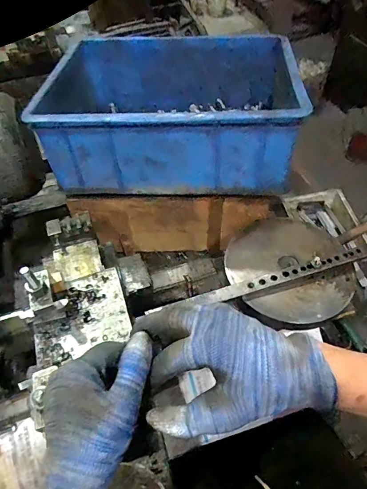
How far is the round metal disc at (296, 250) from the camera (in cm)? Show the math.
Edges: (225, 271), (355, 272)
Physical size: about 19.5 cm
Apparent size = sqrt((355 - 225)^2 + (272 - 271)^2) = 130 px
Focal length: about 360 px
Depth = focal length * physical size / apparent size = 360 * 19.5 / 130 = 54.0 cm
